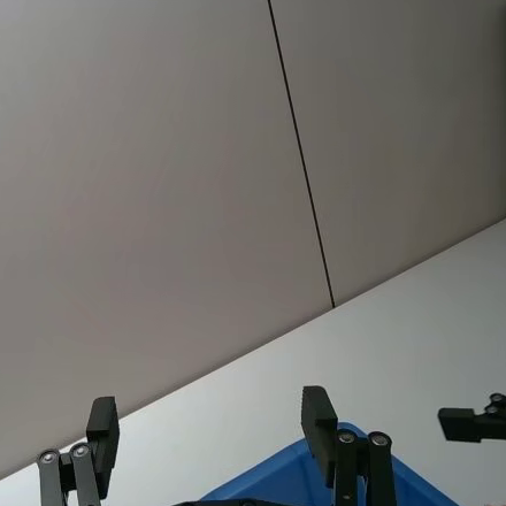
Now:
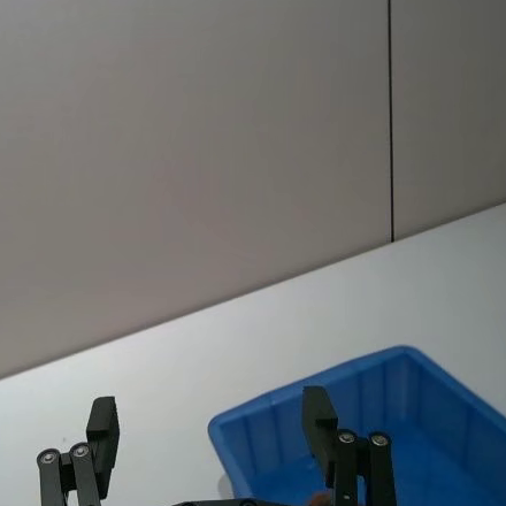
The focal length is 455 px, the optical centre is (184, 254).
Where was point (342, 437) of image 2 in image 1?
on the gripper
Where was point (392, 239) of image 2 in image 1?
[333, 305]
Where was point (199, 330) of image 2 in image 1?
[153, 424]
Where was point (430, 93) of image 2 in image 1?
[342, 169]
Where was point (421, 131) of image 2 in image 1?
[341, 203]
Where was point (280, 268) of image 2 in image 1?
[228, 348]
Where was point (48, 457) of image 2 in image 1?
on the gripper
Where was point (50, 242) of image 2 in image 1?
out of view
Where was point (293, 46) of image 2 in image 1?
[209, 144]
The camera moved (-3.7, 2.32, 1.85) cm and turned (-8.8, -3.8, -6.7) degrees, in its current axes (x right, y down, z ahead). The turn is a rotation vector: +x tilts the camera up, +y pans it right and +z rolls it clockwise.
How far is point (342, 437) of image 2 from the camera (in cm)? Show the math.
In image 1: it moves with the camera, so can't triangulate
Depth by eye ≈ 15.7 cm
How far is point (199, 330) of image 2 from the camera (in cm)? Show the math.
In image 1: (153, 424)
Lens distortion: small
With the camera's turn undone = (153, 424) rotated by (8.8, 3.8, 6.7) degrees = (169, 345)
Parallax in x = 169 - 199 = -30 px
Pixels from centre = 169 - 184 = -15 px
Depth = (focal length × move right - pixels from centre × move ahead) / parallax = (455 × (-3.7) - (-15) × 1.85) / (-30) = (-1683.5 - (-27.75)) / (-30) = -1655.75 / (-30) = 55.2 cm
